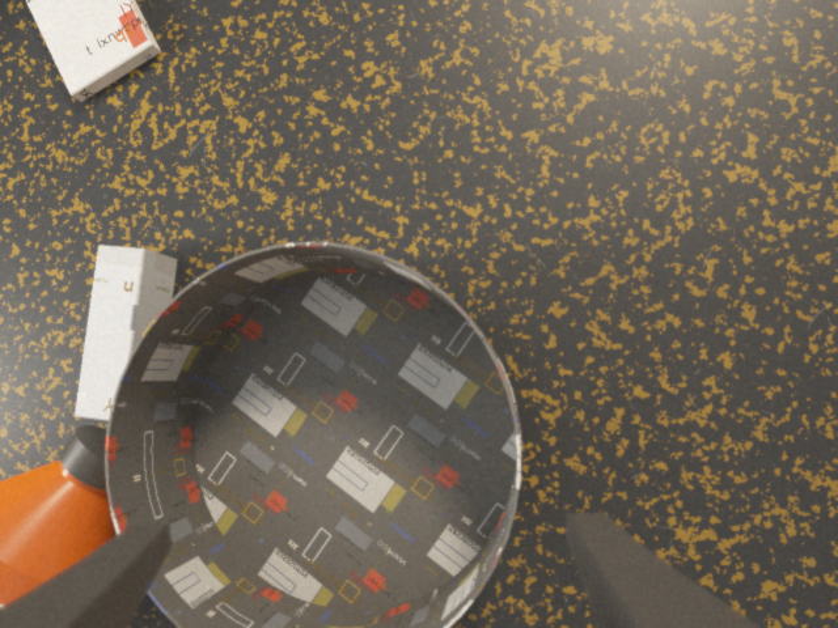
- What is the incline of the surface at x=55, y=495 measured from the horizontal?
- 35°
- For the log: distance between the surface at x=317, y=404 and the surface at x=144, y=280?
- 3.9 inches
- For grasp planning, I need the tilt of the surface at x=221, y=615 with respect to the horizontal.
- 89°
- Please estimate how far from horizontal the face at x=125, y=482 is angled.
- 90°
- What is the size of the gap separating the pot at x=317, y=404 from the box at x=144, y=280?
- 0.8 inches
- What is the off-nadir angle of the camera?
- 11°
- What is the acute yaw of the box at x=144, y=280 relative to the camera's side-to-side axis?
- 84°
